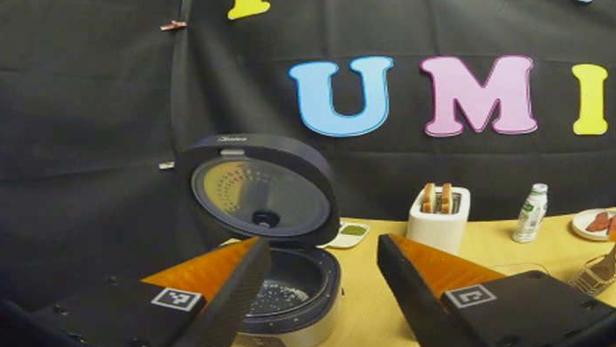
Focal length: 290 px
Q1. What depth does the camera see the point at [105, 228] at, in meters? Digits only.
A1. 0.836

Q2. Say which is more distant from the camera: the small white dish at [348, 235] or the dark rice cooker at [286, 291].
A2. small white dish

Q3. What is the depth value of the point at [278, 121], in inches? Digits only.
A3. 38.1

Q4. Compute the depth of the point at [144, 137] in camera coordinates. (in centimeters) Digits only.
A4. 96.2

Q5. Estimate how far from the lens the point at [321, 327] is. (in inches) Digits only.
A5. 12.7

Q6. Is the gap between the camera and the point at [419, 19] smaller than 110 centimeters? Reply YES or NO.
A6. YES

